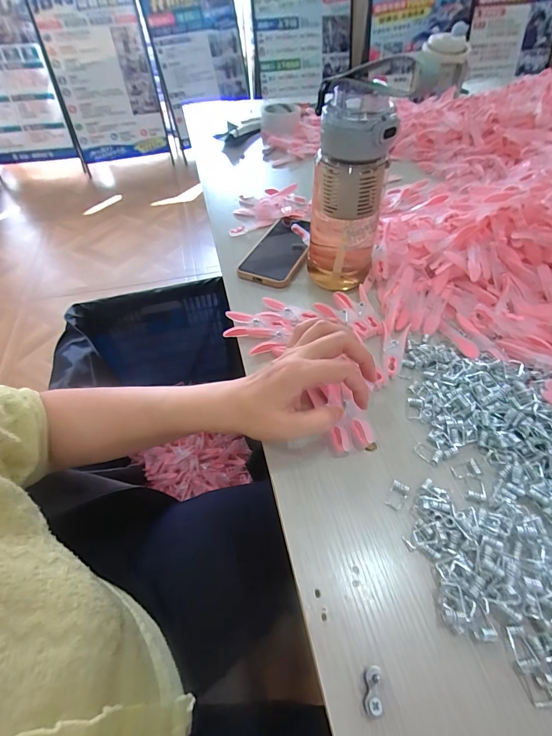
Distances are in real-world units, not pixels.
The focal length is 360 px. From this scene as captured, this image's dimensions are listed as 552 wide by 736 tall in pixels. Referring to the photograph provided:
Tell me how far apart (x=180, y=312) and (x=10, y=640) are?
97.5cm

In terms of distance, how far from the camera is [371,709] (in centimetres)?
20.8

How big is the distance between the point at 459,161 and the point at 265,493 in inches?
26.87

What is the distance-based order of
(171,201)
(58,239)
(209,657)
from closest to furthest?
(209,657) → (58,239) → (171,201)

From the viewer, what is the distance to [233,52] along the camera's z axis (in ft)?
6.925

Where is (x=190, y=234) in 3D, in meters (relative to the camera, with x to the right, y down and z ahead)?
(-0.450, -0.700, 1.861)

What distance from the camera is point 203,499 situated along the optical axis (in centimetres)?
52.4

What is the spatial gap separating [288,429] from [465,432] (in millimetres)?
168

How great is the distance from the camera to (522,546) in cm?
26.8

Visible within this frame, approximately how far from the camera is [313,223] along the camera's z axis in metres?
0.464

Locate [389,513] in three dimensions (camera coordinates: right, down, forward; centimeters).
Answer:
(9.3, 11.9, 29.0)

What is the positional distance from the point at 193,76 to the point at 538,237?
2507 mm

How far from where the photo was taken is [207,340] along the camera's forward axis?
3.902ft

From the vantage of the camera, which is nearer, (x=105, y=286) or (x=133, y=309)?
(x=133, y=309)

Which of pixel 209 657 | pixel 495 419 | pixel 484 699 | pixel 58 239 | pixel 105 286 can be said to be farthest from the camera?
pixel 58 239

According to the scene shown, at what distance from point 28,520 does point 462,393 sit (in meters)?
0.372

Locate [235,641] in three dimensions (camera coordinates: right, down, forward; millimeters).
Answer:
(-53, 357, 464)

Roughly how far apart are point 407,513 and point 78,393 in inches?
12.73

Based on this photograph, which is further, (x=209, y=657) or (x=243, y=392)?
(x=209, y=657)

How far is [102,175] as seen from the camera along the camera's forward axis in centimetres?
228.4

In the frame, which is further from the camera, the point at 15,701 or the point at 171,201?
the point at 171,201

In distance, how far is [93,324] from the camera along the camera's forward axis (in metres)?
1.031

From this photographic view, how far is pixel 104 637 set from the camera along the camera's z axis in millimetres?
234
